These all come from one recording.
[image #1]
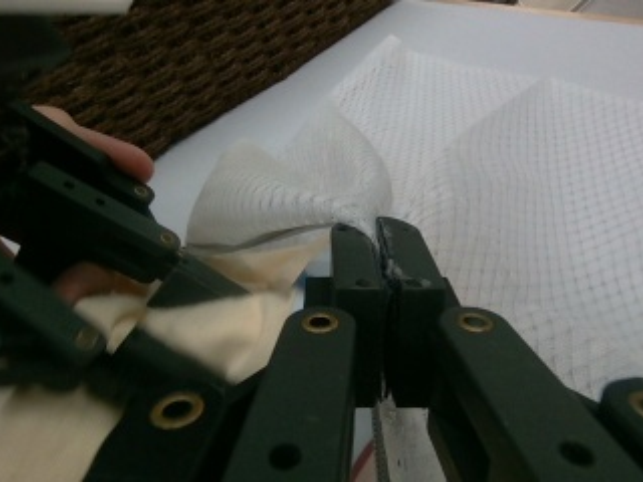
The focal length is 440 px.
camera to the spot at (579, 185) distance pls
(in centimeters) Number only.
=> 22.2
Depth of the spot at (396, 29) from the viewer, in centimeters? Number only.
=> 40.3
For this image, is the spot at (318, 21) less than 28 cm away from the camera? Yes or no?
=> No
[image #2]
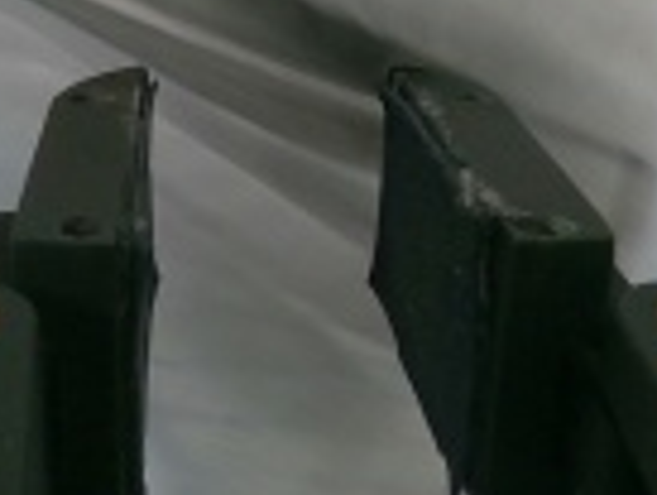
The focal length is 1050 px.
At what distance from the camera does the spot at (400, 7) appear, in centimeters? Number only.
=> 12.8
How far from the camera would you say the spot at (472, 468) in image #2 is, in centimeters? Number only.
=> 8.5
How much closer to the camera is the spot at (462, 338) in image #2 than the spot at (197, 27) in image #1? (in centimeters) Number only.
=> 22.1
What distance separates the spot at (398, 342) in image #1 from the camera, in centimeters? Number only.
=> 7.9
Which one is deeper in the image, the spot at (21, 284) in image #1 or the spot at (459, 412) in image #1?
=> spot at (21, 284) in image #1
